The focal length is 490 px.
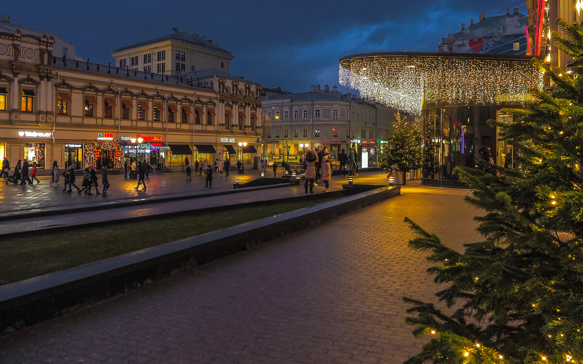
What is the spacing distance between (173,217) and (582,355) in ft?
38.9

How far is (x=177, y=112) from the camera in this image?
53812mm

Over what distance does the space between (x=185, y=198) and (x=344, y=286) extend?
46.5 feet

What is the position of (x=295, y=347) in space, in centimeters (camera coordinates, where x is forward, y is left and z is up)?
(468, -4, -159)

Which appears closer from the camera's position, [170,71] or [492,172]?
[492,172]

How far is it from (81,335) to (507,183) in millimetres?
4366

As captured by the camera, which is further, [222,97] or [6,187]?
[222,97]

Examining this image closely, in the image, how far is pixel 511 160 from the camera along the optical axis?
3.13 metres

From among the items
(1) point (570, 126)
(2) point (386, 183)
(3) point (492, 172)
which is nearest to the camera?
(1) point (570, 126)

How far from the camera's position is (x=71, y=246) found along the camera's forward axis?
8.90 metres

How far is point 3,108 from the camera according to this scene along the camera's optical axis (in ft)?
131

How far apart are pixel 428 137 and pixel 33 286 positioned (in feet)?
76.2

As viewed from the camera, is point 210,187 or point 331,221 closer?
point 331,221

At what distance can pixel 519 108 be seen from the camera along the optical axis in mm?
2770

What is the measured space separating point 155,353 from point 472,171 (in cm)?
331

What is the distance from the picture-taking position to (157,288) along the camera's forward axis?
22.3 ft

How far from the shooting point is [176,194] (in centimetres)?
2330

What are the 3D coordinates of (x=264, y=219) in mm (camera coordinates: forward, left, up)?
(10977, 615, -832)

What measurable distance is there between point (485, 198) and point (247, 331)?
3247mm

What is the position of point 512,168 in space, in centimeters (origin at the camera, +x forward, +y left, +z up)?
(286, -129, 8)

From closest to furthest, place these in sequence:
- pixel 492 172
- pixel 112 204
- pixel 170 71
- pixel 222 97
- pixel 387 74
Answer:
pixel 492 172, pixel 112 204, pixel 387 74, pixel 222 97, pixel 170 71

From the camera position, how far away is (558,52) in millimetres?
13875

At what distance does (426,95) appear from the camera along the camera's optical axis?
25.0 metres
